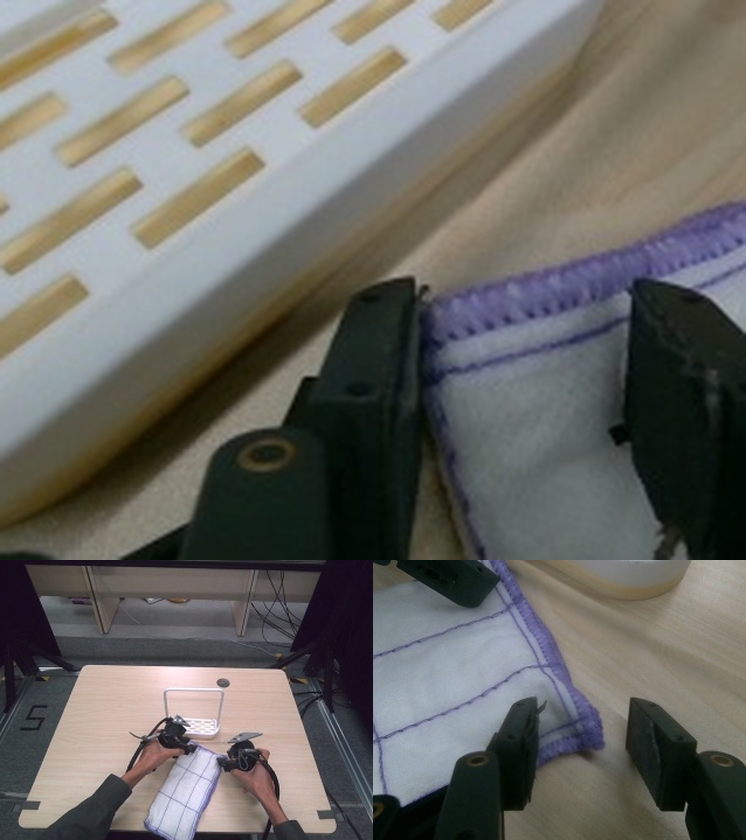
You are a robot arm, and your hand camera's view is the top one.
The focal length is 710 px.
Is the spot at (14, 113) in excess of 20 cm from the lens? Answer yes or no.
No

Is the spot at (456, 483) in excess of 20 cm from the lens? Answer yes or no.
No

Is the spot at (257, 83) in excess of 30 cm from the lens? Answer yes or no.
No

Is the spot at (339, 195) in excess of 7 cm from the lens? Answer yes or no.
Yes

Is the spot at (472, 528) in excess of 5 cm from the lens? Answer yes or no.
Yes

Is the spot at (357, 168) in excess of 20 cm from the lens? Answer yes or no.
No

